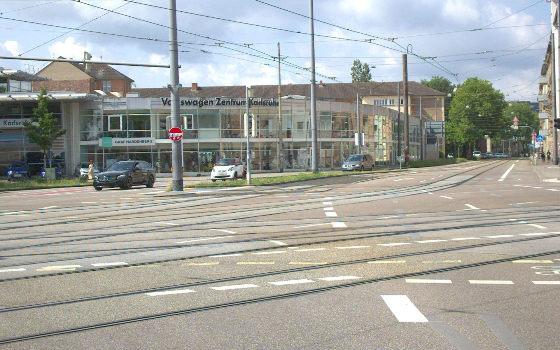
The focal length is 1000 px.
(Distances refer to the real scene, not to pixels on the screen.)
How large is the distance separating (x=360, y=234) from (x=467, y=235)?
1.93 m

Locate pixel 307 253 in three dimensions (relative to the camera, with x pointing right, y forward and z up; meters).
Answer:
(0.43, 14.53, -1.19)

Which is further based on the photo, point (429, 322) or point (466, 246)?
point (466, 246)

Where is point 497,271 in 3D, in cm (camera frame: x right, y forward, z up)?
(266, 1210, -120)

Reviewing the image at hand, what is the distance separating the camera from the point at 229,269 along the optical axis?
496 inches

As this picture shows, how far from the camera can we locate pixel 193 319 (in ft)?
29.2

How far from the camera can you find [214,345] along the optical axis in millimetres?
7696

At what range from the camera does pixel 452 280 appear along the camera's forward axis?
1130 cm

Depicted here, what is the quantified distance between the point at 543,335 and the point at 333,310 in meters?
1.95

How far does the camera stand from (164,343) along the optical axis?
769cm

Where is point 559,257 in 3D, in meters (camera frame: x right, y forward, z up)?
(3.76, 13.38, -1.14)

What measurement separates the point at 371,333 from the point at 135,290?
11.3ft

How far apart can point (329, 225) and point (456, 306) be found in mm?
10813

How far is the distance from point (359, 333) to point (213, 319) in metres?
1.42

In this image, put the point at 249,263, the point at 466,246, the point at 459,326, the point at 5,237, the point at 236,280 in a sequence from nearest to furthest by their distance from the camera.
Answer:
the point at 459,326 → the point at 236,280 → the point at 249,263 → the point at 466,246 → the point at 5,237

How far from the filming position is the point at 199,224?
70.6 feet

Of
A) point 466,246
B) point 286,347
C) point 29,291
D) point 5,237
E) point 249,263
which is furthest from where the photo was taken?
point 5,237

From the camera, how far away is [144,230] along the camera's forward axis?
19.9m

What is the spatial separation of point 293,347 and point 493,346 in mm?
1543

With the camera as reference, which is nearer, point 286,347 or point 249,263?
point 286,347

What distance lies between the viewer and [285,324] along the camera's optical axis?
8.53m

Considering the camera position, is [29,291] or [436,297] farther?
[29,291]

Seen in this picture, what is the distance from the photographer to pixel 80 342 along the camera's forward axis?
7.79 meters
